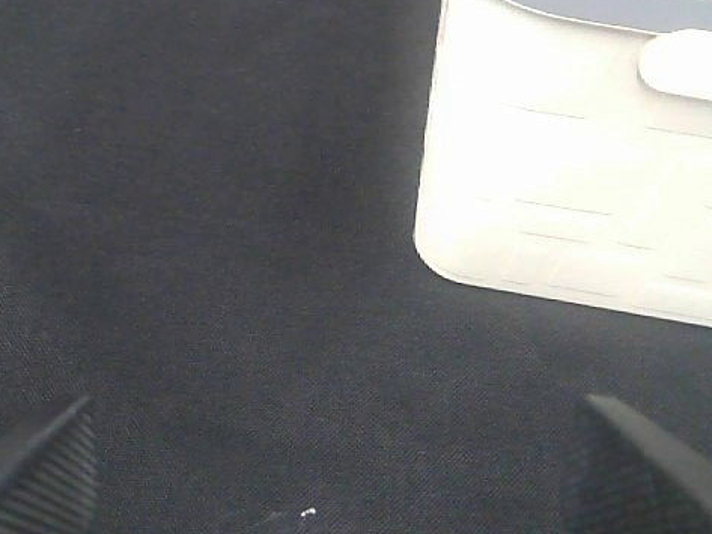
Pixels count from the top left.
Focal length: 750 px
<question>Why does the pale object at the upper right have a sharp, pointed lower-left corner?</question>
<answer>Its lower-left corner isn't sharp or pointed; it is smoothly rounded.</answer>
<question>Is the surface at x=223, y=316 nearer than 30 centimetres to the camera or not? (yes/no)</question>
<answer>No</answer>
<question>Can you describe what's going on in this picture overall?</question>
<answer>A white, plastic-looking object with a grey area at its top edge sits at the upper right on a dark, woven surface. Two blurry, ribbed gripper fingers poke in at the bottom corners, and a tiny white speck lies near the bottom. The rest of the surface is mostly empty.</answer>
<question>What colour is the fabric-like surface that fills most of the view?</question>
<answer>Black or very dark grey</answer>
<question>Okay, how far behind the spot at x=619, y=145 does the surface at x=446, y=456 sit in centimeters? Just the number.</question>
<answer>5.4</answer>
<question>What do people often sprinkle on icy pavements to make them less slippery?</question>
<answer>Salt or grit</answer>
